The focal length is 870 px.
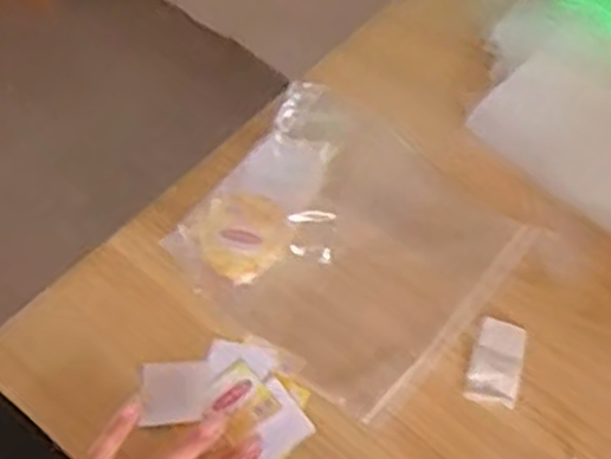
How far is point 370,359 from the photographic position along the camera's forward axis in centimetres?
55.2

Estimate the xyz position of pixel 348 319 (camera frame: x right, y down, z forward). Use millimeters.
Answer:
(30, 61, 583)

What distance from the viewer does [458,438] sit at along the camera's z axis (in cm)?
52.8

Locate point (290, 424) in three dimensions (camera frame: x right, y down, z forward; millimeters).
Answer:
(-8, 119, 529)

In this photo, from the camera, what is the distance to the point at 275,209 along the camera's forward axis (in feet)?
1.989

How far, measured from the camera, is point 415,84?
2.200 feet

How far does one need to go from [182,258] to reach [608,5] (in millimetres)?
422

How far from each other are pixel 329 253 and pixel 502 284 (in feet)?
0.395

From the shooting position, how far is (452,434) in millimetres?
528

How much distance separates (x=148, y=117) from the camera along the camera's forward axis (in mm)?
1357

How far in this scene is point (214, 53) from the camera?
1.338 metres

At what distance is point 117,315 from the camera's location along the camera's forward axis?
59.8 centimetres

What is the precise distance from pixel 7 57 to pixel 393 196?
3.216 ft

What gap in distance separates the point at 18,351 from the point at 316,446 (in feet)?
0.676

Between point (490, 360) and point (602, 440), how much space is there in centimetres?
8.4

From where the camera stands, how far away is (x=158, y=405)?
21.35 inches

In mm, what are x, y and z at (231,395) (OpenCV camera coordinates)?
(-46, 104, 547)

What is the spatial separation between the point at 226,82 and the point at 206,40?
0.071m
